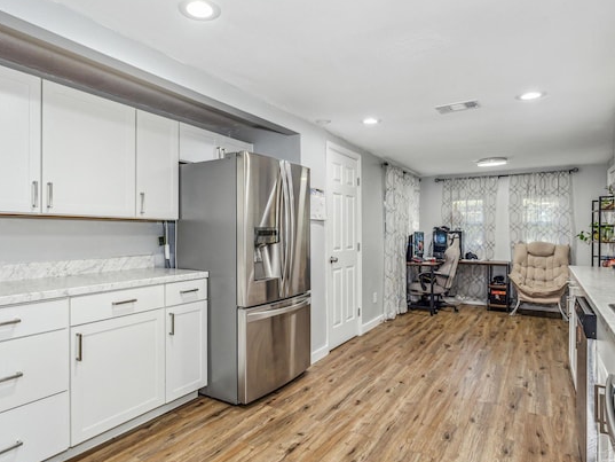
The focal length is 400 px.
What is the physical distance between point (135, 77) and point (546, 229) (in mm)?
6328

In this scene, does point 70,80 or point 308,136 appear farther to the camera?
point 308,136

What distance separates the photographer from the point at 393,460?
216cm

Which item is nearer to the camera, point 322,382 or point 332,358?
point 322,382

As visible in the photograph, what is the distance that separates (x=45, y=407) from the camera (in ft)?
6.11

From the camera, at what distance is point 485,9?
186 centimetres

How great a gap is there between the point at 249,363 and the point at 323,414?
23.4 inches

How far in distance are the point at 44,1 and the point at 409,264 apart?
5.47 meters

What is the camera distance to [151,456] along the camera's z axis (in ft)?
6.87

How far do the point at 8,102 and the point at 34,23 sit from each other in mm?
448

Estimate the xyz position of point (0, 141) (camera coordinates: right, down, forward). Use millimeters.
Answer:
(-1508, -439, 1872)

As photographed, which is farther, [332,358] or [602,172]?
[602,172]

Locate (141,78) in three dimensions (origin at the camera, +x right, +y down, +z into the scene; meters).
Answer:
(-0.95, -0.87, 2.21)

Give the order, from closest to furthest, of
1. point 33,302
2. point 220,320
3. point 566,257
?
1. point 33,302
2. point 220,320
3. point 566,257

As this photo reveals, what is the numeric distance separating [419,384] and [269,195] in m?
1.91

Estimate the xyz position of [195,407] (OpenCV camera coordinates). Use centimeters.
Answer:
(-77, 121, 270)

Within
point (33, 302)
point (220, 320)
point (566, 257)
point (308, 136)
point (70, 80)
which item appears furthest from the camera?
point (566, 257)

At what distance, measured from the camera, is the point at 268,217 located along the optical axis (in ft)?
9.33

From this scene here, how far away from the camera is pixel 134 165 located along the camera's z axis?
2.55 meters

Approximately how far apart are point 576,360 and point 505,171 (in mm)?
4936

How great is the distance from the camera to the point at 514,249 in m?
6.26

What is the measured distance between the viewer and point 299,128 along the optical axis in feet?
11.6

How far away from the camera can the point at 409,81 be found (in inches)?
108
